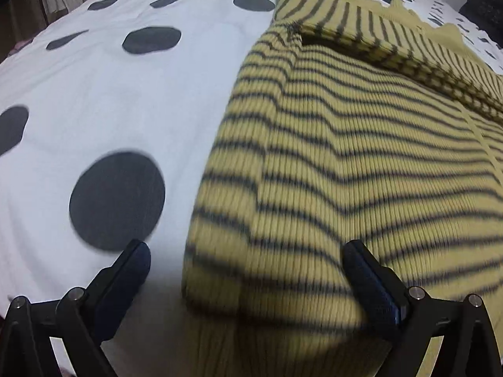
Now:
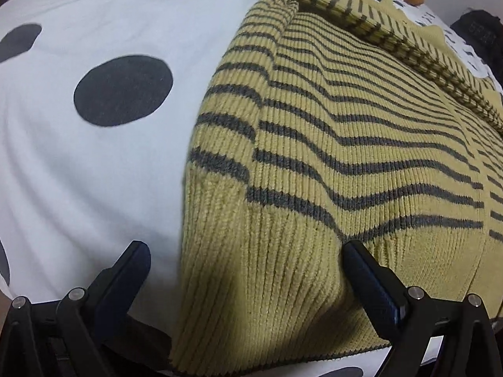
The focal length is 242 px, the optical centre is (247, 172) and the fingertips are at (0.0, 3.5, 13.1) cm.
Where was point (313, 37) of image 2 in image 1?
[319, 81]
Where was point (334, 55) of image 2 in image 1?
[344, 100]
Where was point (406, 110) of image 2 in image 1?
[427, 152]
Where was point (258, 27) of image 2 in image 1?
[254, 83]
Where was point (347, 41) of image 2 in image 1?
[360, 76]
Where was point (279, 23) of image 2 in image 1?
[278, 73]
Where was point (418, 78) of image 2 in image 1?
[442, 102]
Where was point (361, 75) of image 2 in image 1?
[376, 118]
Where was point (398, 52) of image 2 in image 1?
[419, 76]
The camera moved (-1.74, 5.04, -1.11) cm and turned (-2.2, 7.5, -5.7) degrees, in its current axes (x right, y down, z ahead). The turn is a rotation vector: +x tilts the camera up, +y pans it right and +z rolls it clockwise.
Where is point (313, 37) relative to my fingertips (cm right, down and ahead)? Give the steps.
Same point in image 1: (319, 81)
Lens distortion: too large to triangulate
Estimated depth ≈ 17.6 cm
Right of the camera ≈ 5.5 cm
Down from the camera ≈ -11.4 cm
Offset = (right, down, depth) − fingertips = (5.5, -11.4, 17.6) − (0.0, 3.5, 13.1) = (5.5, -14.9, 4.5) cm
Would closing now pinch that exact spot? no
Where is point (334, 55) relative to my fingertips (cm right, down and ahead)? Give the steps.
Same point in image 1: (344, 100)
Lens distortion: too large to triangulate
Estimated depth ≈ 17.7 cm
Right of the camera ≈ 7.3 cm
Down from the camera ≈ -9.8 cm
Offset = (right, down, depth) − fingertips = (7.3, -9.8, 17.7) − (0.0, 3.5, 13.1) = (7.3, -13.3, 4.6) cm
Would closing now pinch that exact spot? no
